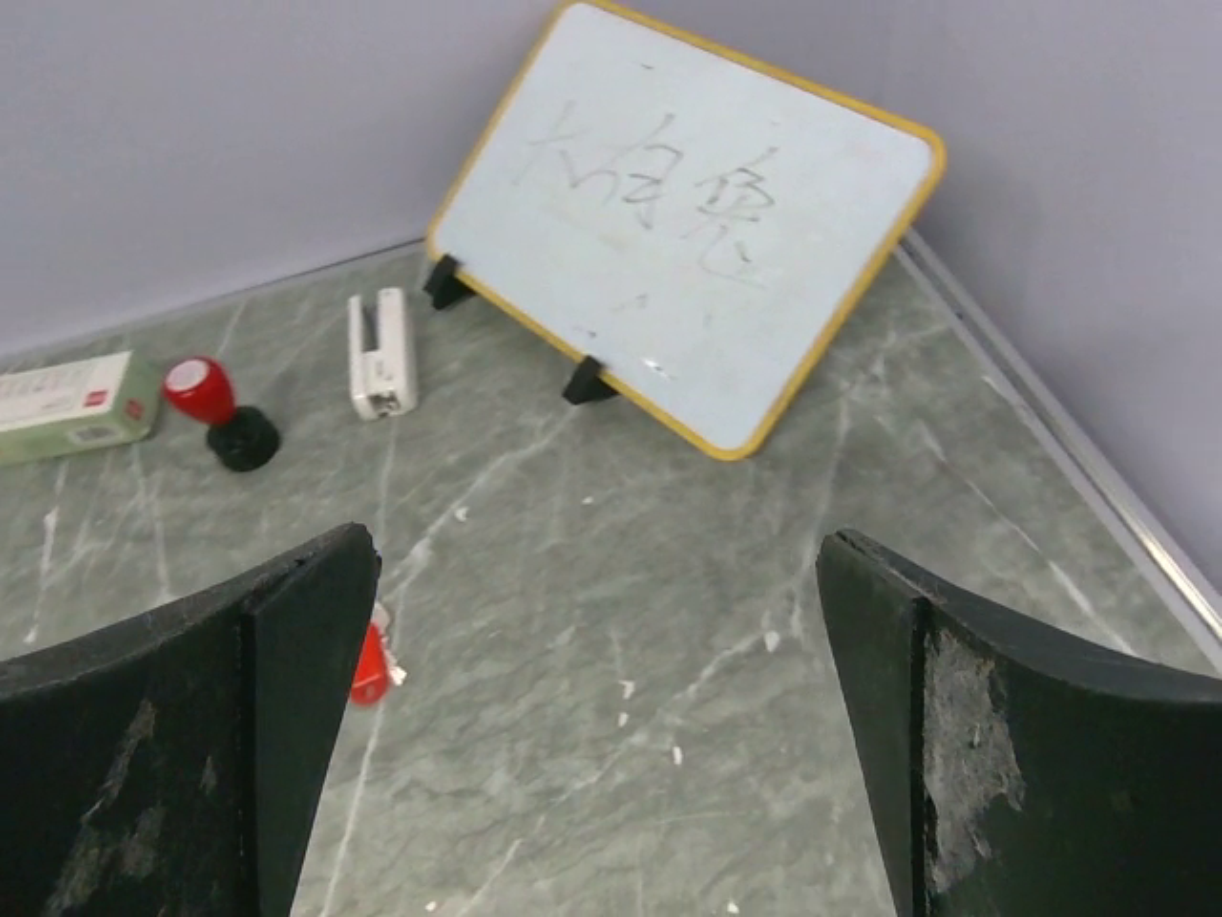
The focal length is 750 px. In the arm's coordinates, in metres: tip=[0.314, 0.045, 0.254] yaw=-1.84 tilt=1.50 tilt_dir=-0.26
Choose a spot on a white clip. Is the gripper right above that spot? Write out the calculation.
White clip: pixel (379, 342)
Spot straight below the gripper: (687, 795)
Error right in the image ~ -0.193 m
Error up in the image ~ 0.283 m
Image right, in the arm's axes = (cos(yaw), sin(yaw)) = (cos(-1.84), sin(-1.84)) = (-0.266, -0.964)
Image up, in the arm's axes = (-sin(yaw), cos(yaw)) = (0.964, -0.266)
Move = error right * image right + error up * image up = -0.193 * (-0.266, -0.964) + 0.283 * (0.964, -0.266) = (0.324, 0.111) m
Target = tip + move = (0.314, 0.045) + (0.324, 0.111) = (0.638, 0.156) m
Distance to move = sqrt(0.324**2 + 0.111**2) = 0.342 m
Lined up (within 0.02 m)? 0.342 >= 0.02, so no
